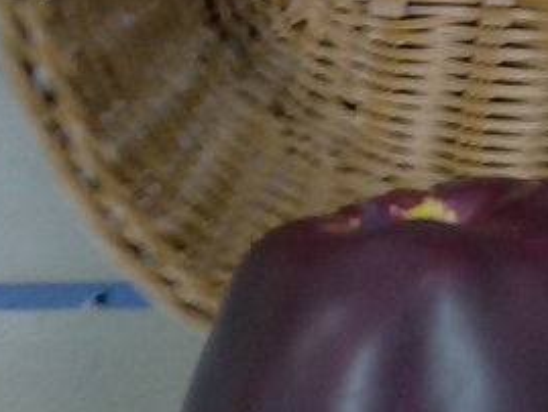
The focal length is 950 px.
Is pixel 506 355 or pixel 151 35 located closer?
pixel 506 355

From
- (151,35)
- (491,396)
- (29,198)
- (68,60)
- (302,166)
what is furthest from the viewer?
(29,198)

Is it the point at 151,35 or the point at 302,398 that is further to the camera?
the point at 151,35

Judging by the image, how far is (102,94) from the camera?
23.9cm

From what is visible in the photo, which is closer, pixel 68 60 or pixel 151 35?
pixel 68 60

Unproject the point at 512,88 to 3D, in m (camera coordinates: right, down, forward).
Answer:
(0.070, -0.034, 0.272)

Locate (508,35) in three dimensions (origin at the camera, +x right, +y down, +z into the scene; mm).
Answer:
(67, -49, 266)

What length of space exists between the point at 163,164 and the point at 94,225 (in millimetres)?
25

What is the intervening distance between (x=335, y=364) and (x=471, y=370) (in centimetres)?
1.8

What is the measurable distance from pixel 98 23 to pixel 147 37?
0.070ft

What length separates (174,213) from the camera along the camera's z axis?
9.89 inches

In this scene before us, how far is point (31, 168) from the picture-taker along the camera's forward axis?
311 mm

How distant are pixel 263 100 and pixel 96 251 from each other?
0.081m

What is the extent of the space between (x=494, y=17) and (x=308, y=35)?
0.054 m

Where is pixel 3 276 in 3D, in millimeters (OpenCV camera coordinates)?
(-89, 23, 326)

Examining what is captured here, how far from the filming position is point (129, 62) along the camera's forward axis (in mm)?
250

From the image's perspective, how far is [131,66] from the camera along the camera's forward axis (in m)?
0.251

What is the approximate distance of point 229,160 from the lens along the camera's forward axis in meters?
0.271

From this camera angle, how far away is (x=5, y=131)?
1.007 feet

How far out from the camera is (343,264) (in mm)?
131

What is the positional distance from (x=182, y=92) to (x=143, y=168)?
0.030 metres

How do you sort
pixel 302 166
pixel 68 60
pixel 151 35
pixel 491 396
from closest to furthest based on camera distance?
pixel 491 396, pixel 68 60, pixel 151 35, pixel 302 166

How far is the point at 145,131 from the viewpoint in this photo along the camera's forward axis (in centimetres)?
25.1
